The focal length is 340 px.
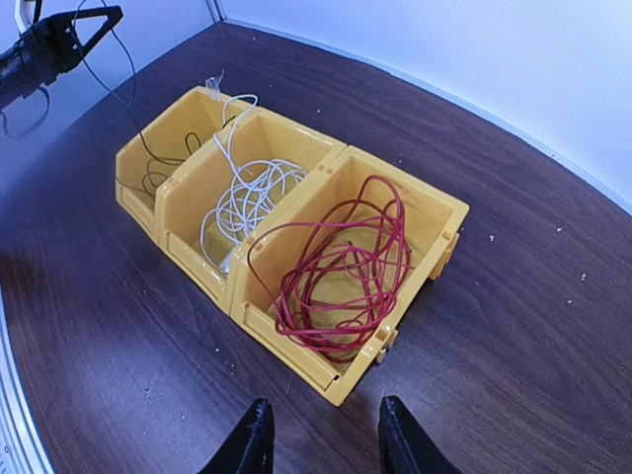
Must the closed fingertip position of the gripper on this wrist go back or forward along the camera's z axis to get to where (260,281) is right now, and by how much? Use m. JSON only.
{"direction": "forward", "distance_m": 0.171}

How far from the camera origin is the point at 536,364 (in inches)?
9.56

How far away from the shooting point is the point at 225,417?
262 mm

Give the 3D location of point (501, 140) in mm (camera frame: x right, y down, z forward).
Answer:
(231, -120, 375)

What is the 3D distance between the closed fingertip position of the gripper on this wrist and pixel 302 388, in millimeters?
193

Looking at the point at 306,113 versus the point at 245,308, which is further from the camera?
the point at 306,113

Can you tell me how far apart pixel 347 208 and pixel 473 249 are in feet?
0.435

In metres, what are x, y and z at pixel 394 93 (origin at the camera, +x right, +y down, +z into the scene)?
(0.105, -0.202, 0.443)

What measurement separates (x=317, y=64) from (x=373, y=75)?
0.336 feet

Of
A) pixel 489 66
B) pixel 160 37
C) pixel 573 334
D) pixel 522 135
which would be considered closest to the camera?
pixel 573 334

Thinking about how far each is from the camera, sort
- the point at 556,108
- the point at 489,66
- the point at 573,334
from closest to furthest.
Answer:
the point at 573,334 < the point at 556,108 < the point at 489,66

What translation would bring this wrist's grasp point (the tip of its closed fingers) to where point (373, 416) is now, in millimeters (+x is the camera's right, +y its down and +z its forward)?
(42, 96, 156)

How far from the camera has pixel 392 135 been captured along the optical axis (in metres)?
0.400

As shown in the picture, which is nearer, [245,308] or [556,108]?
[245,308]

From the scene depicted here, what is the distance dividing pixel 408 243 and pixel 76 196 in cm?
50.7

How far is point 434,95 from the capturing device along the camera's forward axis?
43.1 centimetres

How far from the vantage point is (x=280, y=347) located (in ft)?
0.830

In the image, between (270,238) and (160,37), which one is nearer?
(270,238)

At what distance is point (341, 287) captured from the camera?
308 millimetres

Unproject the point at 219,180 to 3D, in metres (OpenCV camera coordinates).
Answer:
(-0.107, -0.057, 0.340)

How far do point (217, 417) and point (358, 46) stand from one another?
1.890 ft

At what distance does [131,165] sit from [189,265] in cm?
17.1

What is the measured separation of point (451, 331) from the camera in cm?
27.4

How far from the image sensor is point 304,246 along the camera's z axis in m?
0.299

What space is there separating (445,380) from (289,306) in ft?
0.502

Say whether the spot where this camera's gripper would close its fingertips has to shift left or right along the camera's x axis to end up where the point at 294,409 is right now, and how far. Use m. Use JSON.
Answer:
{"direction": "left", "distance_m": 0.024}

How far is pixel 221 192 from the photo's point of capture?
351 millimetres
